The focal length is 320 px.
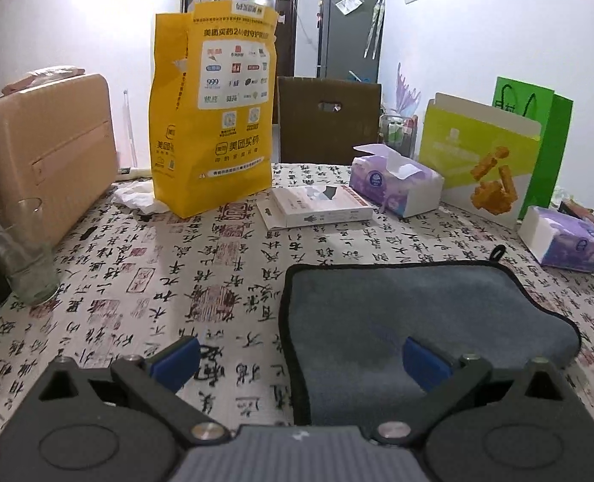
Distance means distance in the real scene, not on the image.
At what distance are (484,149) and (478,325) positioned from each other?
338mm

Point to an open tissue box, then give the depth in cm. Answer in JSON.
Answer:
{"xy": [396, 186], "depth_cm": 46.8}

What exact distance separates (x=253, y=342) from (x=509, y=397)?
0.763 ft

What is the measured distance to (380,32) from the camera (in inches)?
98.58

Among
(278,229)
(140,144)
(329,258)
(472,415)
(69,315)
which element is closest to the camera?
(472,415)

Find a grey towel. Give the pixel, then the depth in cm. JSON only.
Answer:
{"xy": [411, 313], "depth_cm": 28.3}

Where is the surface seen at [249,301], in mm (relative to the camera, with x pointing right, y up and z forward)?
(-48, -60, 312)

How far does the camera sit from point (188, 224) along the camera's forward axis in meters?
0.44

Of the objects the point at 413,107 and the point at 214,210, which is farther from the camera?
the point at 413,107

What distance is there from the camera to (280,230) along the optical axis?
17.09 inches

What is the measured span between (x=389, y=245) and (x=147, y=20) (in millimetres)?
2752

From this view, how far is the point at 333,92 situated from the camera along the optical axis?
1.11 meters

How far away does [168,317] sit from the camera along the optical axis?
11.26 inches

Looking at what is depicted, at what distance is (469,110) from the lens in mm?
460

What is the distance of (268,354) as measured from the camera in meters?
0.26

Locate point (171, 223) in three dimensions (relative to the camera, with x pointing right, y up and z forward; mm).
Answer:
(-184, 28, 442)

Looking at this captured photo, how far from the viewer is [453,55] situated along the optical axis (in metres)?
1.38

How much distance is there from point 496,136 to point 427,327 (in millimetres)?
371

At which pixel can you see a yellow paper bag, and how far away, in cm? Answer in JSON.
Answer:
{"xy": [213, 109], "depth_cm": 38.1}

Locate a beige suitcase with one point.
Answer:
[36, 156]

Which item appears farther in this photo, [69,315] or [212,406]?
[69,315]

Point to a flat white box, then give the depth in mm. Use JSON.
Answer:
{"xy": [317, 207], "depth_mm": 444}

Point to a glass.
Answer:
(19, 258)
